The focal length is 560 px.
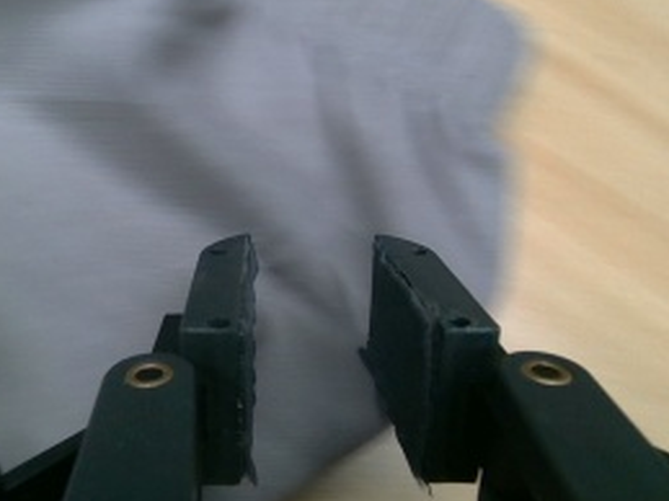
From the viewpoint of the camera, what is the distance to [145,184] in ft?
0.385

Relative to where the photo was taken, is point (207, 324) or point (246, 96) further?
point (246, 96)

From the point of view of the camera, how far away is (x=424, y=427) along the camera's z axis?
7.6cm

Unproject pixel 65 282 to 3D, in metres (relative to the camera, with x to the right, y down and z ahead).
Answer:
(-0.050, 0.006, 0.099)

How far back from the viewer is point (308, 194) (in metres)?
0.127

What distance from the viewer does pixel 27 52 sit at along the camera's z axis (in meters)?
0.123

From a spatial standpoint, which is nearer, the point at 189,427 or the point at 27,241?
the point at 189,427

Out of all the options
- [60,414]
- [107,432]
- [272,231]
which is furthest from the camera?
[272,231]

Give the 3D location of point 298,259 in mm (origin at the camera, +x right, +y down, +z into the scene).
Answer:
(-8, 2, 118)

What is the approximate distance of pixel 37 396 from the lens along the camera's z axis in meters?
0.089

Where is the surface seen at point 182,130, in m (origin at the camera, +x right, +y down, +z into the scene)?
(-0.035, -0.028, 0.125)

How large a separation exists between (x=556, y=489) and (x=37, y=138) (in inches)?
4.41

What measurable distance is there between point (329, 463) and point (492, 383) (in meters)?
0.039

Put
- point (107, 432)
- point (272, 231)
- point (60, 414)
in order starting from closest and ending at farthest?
point (107, 432) < point (60, 414) < point (272, 231)

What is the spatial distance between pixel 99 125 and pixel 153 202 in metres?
0.023

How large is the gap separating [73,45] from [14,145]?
0.111ft

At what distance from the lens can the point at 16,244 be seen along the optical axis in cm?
9.8

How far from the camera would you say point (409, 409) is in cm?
8.2

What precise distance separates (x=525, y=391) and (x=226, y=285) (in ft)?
0.136

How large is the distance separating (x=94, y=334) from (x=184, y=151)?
47 millimetres

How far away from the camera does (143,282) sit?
0.346ft

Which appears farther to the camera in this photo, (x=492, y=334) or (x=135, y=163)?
(x=135, y=163)

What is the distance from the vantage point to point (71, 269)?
10.0 centimetres
